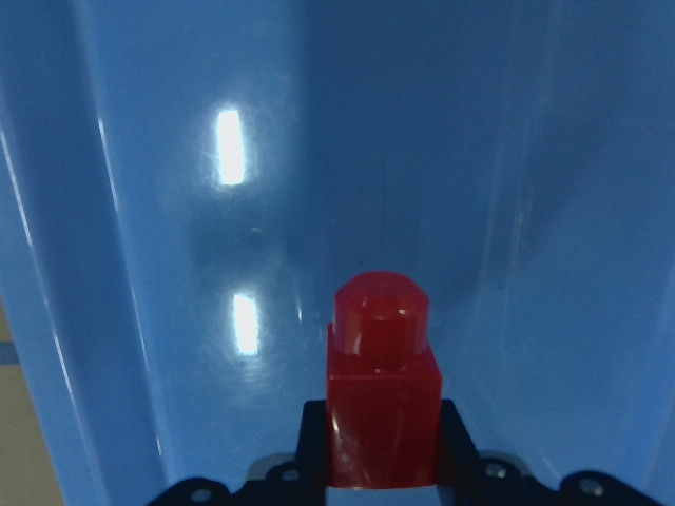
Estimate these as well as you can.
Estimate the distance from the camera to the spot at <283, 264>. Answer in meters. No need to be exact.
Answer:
roughly 0.17 m
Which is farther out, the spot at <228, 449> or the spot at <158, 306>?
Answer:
the spot at <228, 449>
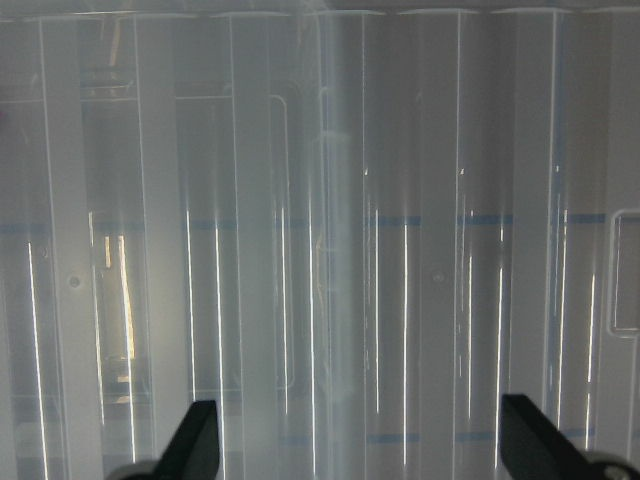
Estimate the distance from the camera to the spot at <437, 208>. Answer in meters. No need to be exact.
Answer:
roughly 0.49 m
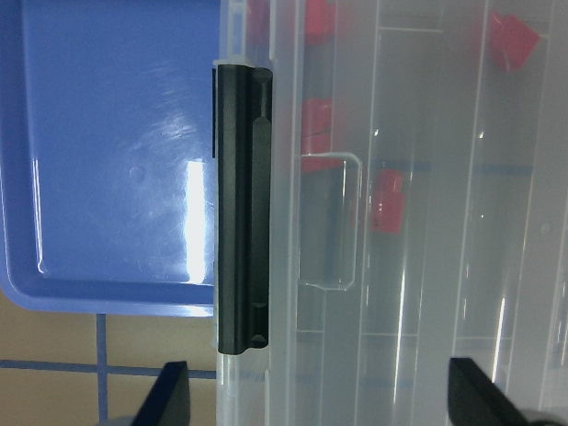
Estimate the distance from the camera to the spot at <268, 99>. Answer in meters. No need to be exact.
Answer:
roughly 0.24 m
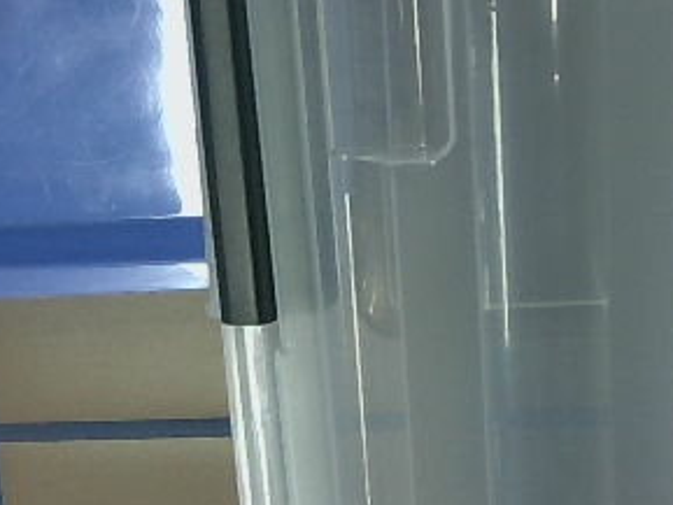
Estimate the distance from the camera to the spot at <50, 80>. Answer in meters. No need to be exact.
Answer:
roughly 0.46 m
